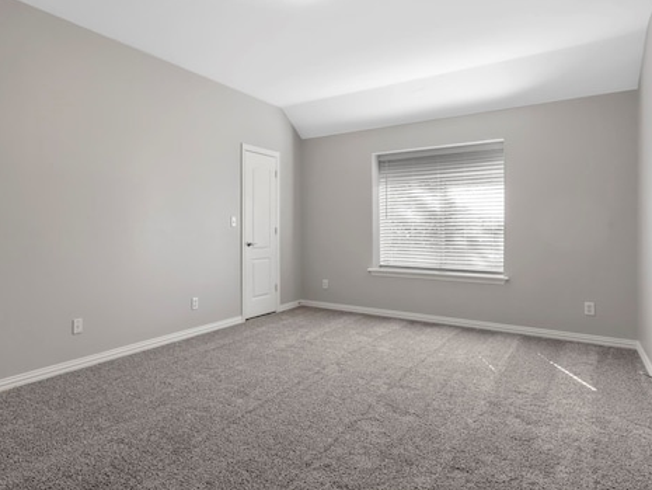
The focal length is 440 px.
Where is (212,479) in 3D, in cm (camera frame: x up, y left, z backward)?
(-107, 53, -199)

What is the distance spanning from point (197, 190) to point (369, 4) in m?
2.48

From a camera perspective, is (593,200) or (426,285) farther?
(426,285)

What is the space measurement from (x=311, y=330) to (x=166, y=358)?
66.5 inches

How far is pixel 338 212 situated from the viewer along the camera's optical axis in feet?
19.8

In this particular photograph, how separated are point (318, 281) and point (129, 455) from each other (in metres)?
4.21

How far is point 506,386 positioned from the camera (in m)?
3.37

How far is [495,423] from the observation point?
274 cm

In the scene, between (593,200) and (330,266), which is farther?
(330,266)

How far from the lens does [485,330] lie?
5088 millimetres

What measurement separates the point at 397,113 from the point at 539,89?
149cm

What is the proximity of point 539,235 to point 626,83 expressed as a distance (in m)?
1.59

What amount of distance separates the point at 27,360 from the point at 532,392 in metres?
3.66

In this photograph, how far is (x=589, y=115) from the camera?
459cm

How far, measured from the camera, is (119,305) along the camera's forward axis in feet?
12.3

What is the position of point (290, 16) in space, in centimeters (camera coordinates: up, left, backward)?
(178, 28, -331)

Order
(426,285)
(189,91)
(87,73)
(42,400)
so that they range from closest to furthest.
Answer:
(42,400) → (87,73) → (189,91) → (426,285)

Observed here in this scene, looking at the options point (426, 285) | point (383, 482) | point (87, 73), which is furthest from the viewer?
point (426, 285)

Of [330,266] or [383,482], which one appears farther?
[330,266]

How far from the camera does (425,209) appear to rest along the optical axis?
5619mm

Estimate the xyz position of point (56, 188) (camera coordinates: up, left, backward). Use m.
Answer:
(0.44, 2.13, -3.22)

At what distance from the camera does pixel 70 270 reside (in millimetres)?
3346

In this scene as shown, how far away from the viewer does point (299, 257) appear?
20.6 feet
